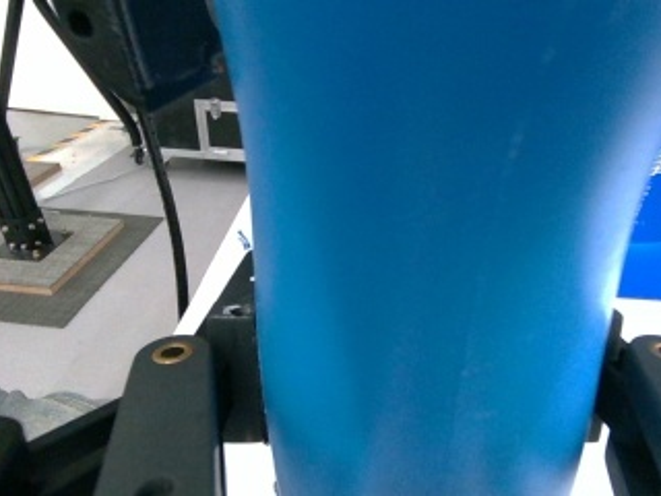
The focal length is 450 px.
Going by depth from the camera, is the point at (562, 373) the nearer one relative to the point at (180, 147)? yes
What's the camera-distance offset of the point at (639, 476) beyond the point at (618, 44)? 0.026 m.
What distance separates the point at (356, 46) from the camera? It's about 0.039 m away.
